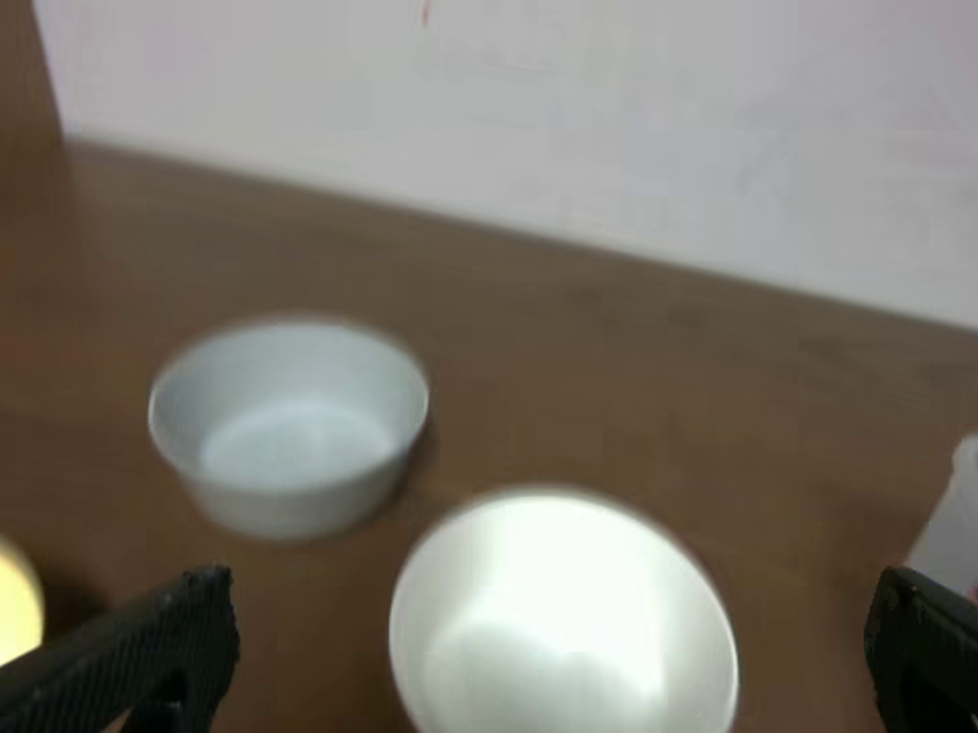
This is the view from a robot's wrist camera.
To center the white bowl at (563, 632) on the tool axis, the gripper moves 1.0 cm to the right and 14.4 cm down.
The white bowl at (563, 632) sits 19.2 cm from the gripper's fingertips.
